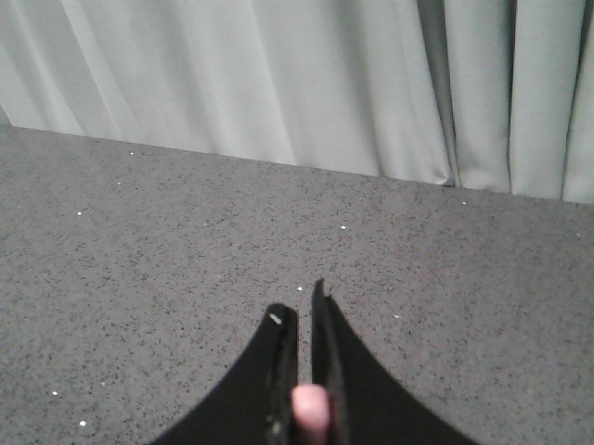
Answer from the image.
Q1. Depth estimate for pixel (326,379), please.
A1. 7.8 cm.

Q2. Depth estimate for pixel (210,338), please.
A2. 40.8 cm.

Q3. Depth estimate for pixel (273,385), please.
A3. 7.7 cm.

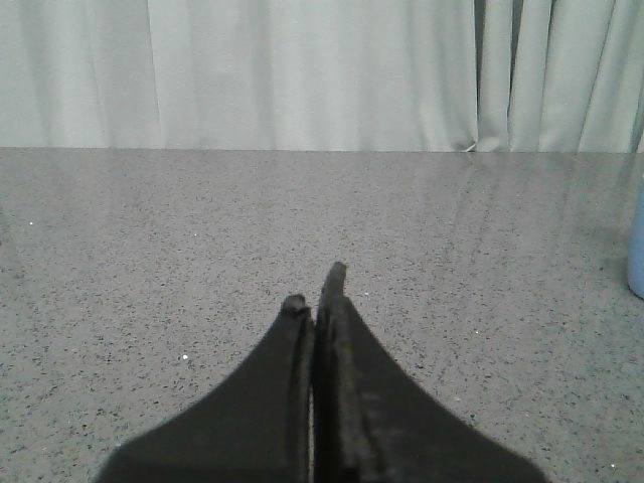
Q4. Depth estimate for pixel (384,298), please.
A4. 44.0 cm.

Q5. Depth estimate for pixel (413,324), please.
A5. 40.5 cm.

Q6. Depth estimate for pixel (304,419), please.
A6. 8.2 cm.

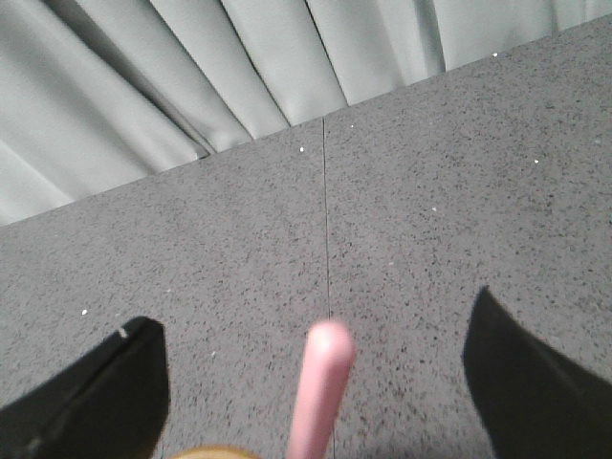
Q7. Depth estimate for pixel (206,205), please.
A7. 50.3 cm.

Q8. Depth estimate for pixel (172,211), please.
A8. 52.0 cm.

Q9. Depth estimate for pixel (542,207), please.
A9. 33.7 cm.

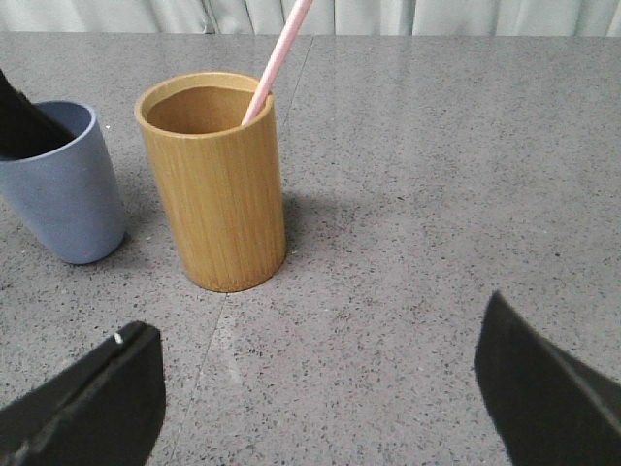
Q10. Depth estimate for pixel (556,94), please.
A10. 53.5 cm.

Q11. Depth estimate for pixel (67,258), please.
A11. 36.3 cm.

Q12. Depth estimate for pixel (18,410), please.
A12. 7.7 cm.

